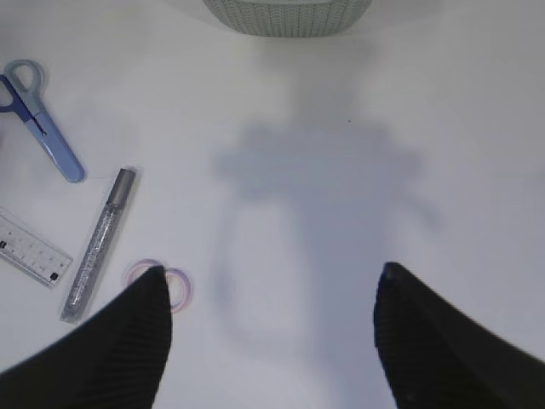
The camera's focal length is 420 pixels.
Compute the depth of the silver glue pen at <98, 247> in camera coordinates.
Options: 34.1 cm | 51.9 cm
34.1 cm
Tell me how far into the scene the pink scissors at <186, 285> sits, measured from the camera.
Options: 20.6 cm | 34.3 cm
34.3 cm
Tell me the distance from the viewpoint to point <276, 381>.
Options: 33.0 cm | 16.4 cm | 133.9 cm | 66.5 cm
33.0 cm
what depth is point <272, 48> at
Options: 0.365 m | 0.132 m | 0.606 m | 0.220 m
0.365 m
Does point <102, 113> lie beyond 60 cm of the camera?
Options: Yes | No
No
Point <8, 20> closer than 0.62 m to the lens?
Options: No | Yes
Yes
